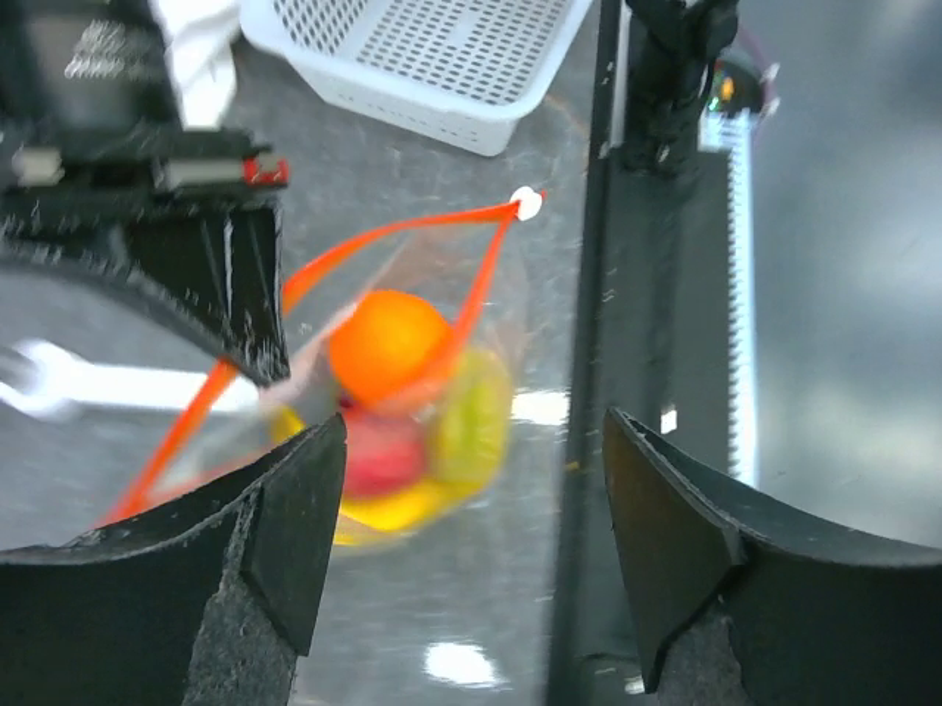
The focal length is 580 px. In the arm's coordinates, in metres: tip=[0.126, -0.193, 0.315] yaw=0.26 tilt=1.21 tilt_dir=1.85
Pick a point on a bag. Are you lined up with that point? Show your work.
Bag: pixel (452, 265)
Where the gripper would land if lowered vertically: (500, 510)
Error right in the image ≈ -0.040 m
Error up in the image ≈ 0.209 m
Image right, in the arm's axes = (cos(yaw), sin(yaw)) = (cos(0.26), sin(0.26)) = (0.966, 0.257)
Image up, in the arm's axes = (-sin(yaw), cos(yaw)) = (-0.257, 0.966)
Move = error right × image right + error up × image up = -0.040 × (0.966, 0.257) + 0.209 × (-0.257, 0.966) = (-0.092, 0.192) m
New position = tip + move = (0.126, -0.193) + (-0.092, 0.192) = (0.034, -0.001) m
Distance to move = √((-0.092)² + 0.192²) = 0.213 m
Lined up (within 0.02 m)? 0.213 ≥ 0.02, so no
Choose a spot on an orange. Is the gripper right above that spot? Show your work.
Orange: pixel (390, 361)
Where the gripper would land if lowered vertically: (500, 510)
Error right in the image ≈ -0.059 m
Error up in the image ≈ 0.074 m
Image right, in the arm's axes = (cos(yaw), sin(yaw)) = (cos(0.26), sin(0.26)) = (0.966, 0.257)
Image up, in the arm's axes = (-sin(yaw), cos(yaw)) = (-0.257, 0.966)
Move = error right × image right + error up × image up = -0.059 × (0.966, 0.257) + 0.074 × (-0.257, 0.966) = (-0.076, 0.056) m
New position = tip + move = (0.126, -0.193) + (-0.076, 0.056) = (0.050, -0.137) m
Distance to move = √((-0.076)² + 0.056²) = 0.094 m
Lined up (within 0.02 m)? 0.094 ≥ 0.02, so no
